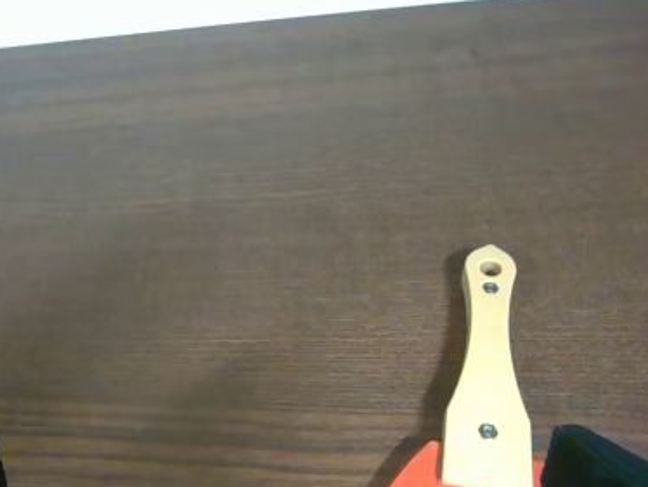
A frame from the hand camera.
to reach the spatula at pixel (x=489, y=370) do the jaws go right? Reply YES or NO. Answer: YES
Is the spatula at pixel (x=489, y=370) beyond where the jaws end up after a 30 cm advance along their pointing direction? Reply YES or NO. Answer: NO
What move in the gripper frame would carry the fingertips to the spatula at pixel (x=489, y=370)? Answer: 10.0 cm to the right, 8.3 cm down, 13.5 cm forward
